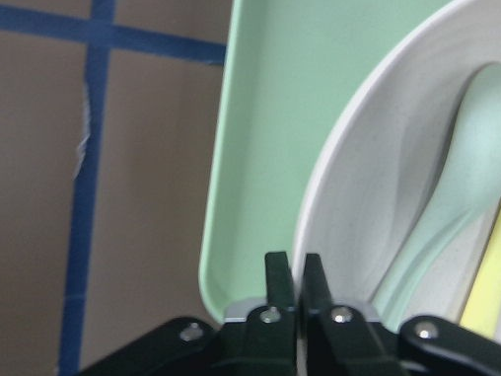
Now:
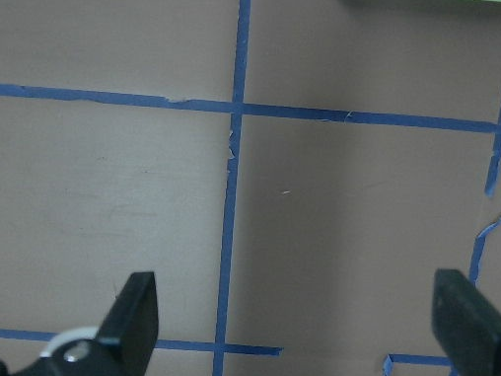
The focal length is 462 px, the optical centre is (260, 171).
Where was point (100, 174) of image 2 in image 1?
out of view
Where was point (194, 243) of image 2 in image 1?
out of view
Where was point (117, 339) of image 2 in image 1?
on the gripper
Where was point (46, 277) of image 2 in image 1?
out of view
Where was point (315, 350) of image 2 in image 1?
out of view
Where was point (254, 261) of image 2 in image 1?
out of view
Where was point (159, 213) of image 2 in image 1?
out of view
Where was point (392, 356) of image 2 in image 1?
out of view
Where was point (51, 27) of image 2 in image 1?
out of view
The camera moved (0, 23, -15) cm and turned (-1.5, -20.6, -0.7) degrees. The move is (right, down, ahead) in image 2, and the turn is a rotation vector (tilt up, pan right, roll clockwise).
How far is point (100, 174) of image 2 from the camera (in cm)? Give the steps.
Match in image 1: out of view, so can't triangulate
Estimated depth ≈ 41.3 cm
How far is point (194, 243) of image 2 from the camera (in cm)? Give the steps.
Match in image 1: out of view, so can't triangulate
Estimated depth ≈ 43.0 cm
